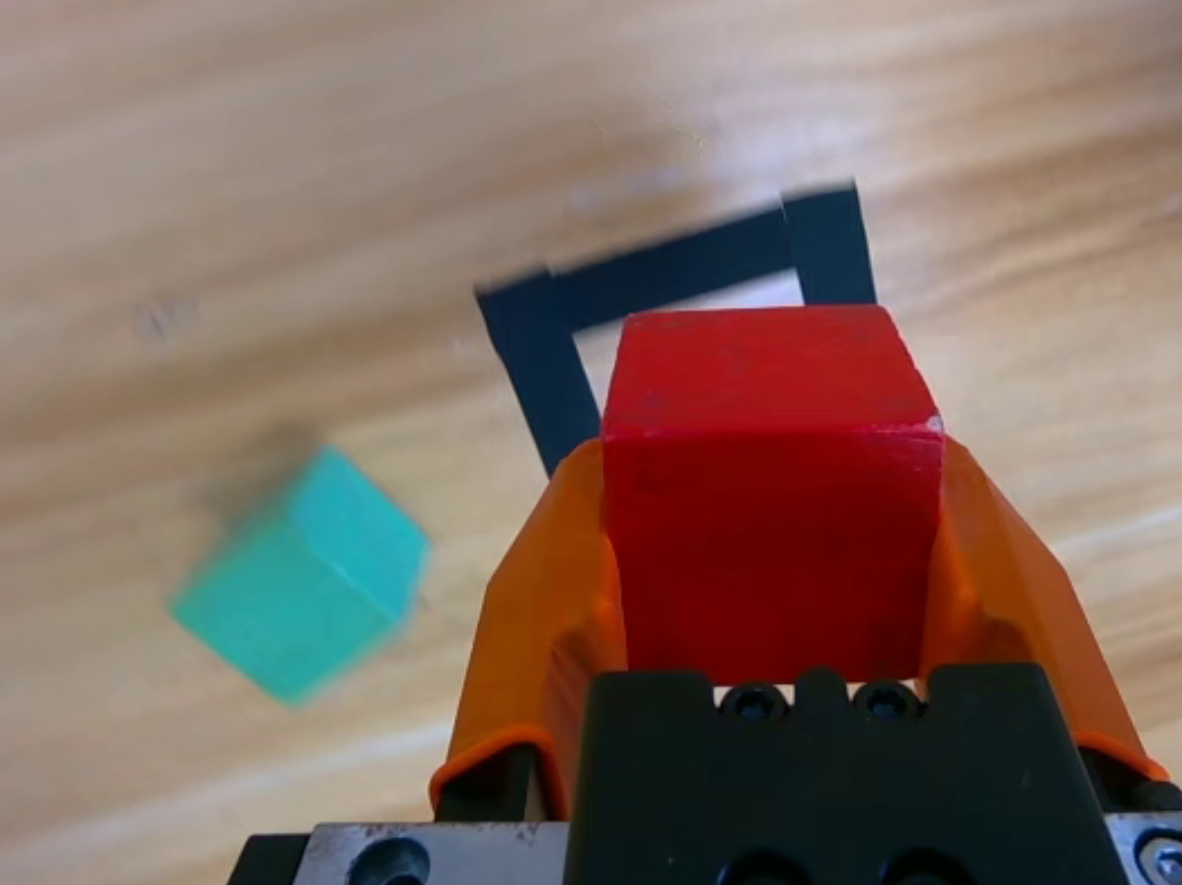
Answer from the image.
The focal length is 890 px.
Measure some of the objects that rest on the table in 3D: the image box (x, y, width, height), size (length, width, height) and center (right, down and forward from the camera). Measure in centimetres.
teal cube: [171, 448, 257, 255]; [4.3, 4.2, 4.1]; [-7.2, 3.1, 24.3] cm

